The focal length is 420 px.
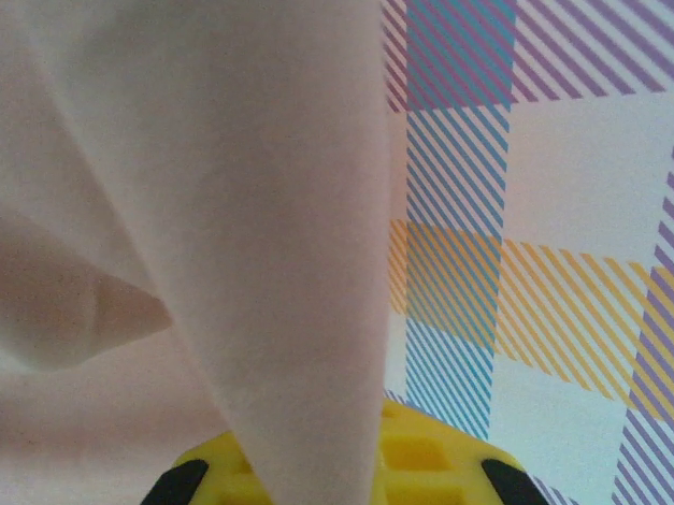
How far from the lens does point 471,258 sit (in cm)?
31.1

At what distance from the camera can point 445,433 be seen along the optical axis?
7.0 centimetres

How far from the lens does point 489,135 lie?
280 millimetres

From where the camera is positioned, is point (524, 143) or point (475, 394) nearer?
point (524, 143)

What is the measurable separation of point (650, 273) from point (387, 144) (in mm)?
205

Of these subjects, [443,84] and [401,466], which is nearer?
[401,466]

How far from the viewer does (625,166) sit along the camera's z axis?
0.223 m

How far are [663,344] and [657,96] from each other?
0.423 ft

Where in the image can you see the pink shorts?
(266,265)

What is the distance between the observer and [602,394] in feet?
0.840

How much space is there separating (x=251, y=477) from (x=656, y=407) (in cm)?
26.4

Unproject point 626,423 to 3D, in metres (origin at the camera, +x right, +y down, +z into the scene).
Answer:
(0.172, 0.102, 0.249)

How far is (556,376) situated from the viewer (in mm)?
278

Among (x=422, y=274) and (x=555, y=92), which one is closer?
(x=555, y=92)

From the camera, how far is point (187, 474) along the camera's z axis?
0.196ft

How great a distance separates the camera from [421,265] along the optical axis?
0.350 m

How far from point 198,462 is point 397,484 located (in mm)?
30

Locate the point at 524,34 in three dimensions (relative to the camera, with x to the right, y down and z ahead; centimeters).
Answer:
(11.1, -12.9, 24.9)
